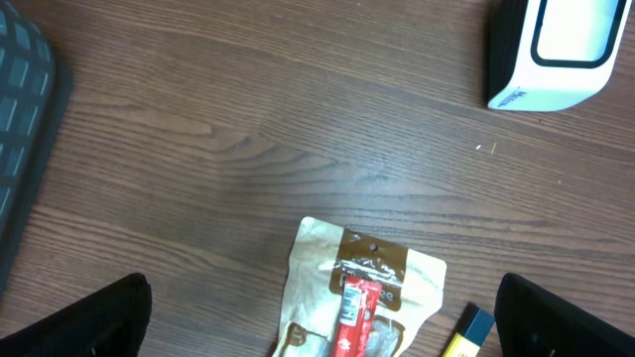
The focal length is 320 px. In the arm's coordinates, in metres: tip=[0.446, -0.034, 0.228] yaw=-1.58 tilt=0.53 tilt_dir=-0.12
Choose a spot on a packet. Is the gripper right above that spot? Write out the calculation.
Packet: pixel (335, 253)
Where the gripper would land: (303, 228)
Gap right in the picture ~ 0.031 m
Gap up in the picture ~ -0.023 m
Picture right, in the arm's axes = (cos(yaw), sin(yaw)) = (cos(-1.58), sin(-1.58)) = (-0.009, -1.000)
Picture up, in the arm's axes = (-sin(yaw), cos(yaw)) = (1.000, -0.009)
Move = gap right * picture right + gap up * picture up = 0.031 * (-0.009, -1.000) + (-0.023) * (1.000, -0.009) = (-0.023, -0.031) m
New position = tip + move = (0.446, -0.034) + (-0.023, -0.031) = (0.423, -0.065) m
Length of the move = sqrt((-0.023)**2 + (-0.031)**2) = 0.039 m
Lined up (within 0.02 m)? 0.039 >= 0.02, so no
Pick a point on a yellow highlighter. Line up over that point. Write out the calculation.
Yellow highlighter: pixel (468, 340)
Where the gripper would land: (303, 228)
Gap right in the picture ~ 0.163 m
Gap up in the picture ~ -0.108 m
Picture right, in the arm's axes = (cos(yaw), sin(yaw)) = (cos(-1.58), sin(-1.58)) = (-0.009, -1.000)
Picture up, in the arm's axes = (-sin(yaw), cos(yaw)) = (1.000, -0.009)
Move = gap right * picture right + gap up * picture up = 0.163 * (-0.009, -1.000) + (-0.108) * (1.000, -0.009) = (-0.109, -0.162) m
New position = tip + move = (0.446, -0.034) + (-0.109, -0.162) = (0.337, -0.196) m
Length of the move = sqrt((-0.109)**2 + (-0.162)**2) = 0.195 m
Already lined up (within 0.02 m)? 0.195 >= 0.02, so no
